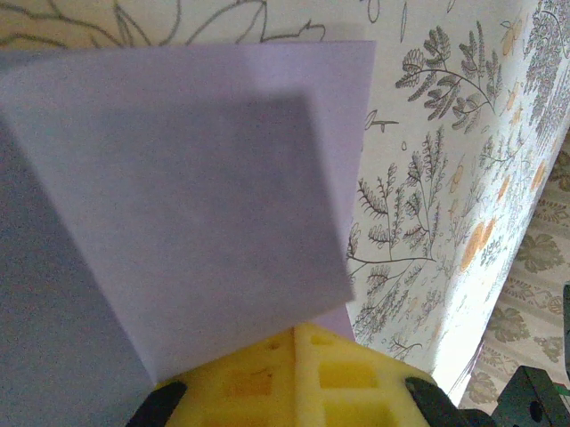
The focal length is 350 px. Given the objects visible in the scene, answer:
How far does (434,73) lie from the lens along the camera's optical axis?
107mm

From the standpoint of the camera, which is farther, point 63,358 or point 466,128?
point 466,128

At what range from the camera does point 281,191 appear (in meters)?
0.069

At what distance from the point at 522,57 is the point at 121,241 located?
21.1 cm

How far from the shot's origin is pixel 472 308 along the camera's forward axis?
0.359 m

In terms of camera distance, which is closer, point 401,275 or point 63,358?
point 63,358

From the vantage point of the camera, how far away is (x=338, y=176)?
0.083 meters

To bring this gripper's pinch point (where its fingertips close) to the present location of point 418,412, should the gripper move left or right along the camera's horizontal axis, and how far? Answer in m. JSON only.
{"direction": "right", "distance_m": 0.019}

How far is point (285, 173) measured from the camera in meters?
0.068

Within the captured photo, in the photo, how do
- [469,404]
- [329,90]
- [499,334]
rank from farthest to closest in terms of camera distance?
[469,404], [499,334], [329,90]

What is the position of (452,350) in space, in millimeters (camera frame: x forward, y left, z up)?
(365, -175, -144)

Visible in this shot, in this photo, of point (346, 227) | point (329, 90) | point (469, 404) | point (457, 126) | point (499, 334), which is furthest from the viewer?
point (469, 404)

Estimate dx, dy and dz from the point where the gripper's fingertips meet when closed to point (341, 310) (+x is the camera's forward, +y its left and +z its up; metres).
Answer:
(0.013, -0.015, 0.005)

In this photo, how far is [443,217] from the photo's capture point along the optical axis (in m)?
0.167

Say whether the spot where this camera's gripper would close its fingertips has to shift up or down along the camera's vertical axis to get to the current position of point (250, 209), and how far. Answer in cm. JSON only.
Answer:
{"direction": "up", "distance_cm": 3.5}

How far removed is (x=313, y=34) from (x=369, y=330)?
118mm

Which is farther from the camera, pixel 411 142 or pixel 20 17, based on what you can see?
pixel 411 142

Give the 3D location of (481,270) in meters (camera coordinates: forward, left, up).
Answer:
(0.320, -0.179, -0.053)

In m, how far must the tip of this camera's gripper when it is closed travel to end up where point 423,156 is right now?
0.077

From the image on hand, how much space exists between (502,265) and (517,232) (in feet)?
0.148

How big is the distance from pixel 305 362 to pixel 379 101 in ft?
0.214

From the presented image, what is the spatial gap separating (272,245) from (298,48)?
3.8 cm

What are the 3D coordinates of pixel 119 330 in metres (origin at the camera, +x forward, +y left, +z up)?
(0.054, 0.026, -0.018)

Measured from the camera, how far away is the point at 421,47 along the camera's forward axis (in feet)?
0.314

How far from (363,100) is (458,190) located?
11.2 centimetres

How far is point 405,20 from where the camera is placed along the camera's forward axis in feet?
0.280

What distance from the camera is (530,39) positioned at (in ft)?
0.577
